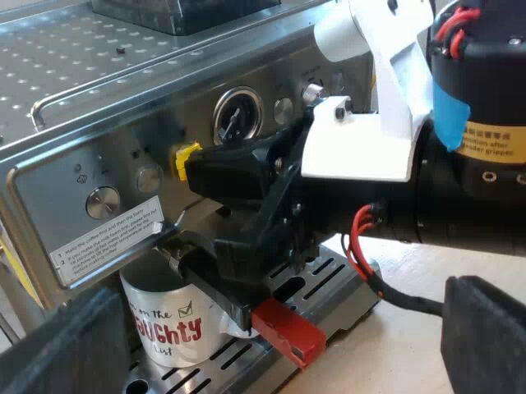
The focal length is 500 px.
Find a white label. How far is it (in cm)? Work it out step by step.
Location: (111, 238)
Edges: (57, 271), (162, 214)
Size in the image = √((162 - 57)² + (271 - 214)²) = 119 px
True size ≈ 6.9 cm
Distance = focal length · true size / size in the image = 500 · 6.9 / 119 = 29.0 cm
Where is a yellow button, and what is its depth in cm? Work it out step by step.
Location: (185, 157)
Edges: (176, 173), (192, 143)
Size in the image = √((192 - 176)² + (173 - 143)²) = 34 px
True size ≈ 2.2 cm
Distance = focal length · true size / size in the image = 500 · 2.2 / 34 = 32.4 cm
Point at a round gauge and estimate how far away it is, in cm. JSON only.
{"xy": [237, 115], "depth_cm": 33.0}
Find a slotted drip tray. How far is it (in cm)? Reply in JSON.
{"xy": [246, 354], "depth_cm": 45.7}
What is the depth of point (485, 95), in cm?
18.6
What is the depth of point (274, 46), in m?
0.33
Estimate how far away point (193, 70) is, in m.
0.30
